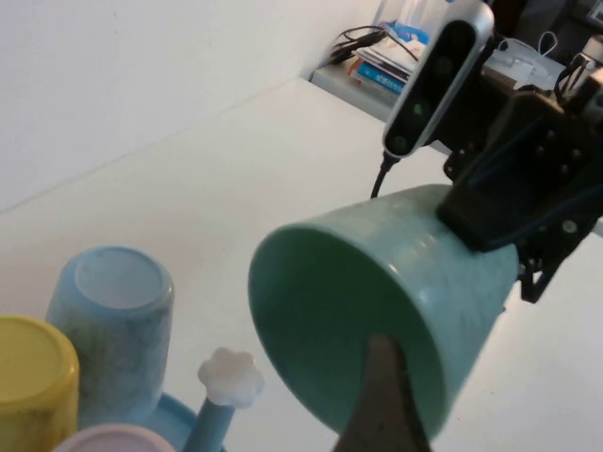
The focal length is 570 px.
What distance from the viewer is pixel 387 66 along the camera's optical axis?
3.656 feet

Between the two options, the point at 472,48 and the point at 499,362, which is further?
the point at 499,362

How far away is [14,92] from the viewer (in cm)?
48.9

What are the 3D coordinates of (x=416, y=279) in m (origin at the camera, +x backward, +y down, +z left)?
(-0.183, 0.015, -0.038)

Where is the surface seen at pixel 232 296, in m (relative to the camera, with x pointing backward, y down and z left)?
(-0.562, 0.062, 0.065)

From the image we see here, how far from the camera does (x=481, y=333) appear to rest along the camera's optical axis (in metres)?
0.20

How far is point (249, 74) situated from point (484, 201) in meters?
0.71

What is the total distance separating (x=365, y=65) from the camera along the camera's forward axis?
1130mm

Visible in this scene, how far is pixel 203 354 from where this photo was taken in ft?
1.61

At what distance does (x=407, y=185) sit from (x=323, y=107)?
0.25 meters

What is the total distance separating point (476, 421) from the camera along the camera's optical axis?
53.8 centimetres

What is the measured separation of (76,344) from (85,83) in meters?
0.34

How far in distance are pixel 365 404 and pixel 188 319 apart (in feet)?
1.48

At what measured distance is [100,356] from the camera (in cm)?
31.2

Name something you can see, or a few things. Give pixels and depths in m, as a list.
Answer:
- light blue cup (114,321): 0.307 m

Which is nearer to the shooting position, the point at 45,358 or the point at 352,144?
the point at 45,358

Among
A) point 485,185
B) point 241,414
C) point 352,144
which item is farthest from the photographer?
point 352,144

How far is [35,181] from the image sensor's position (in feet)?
1.87
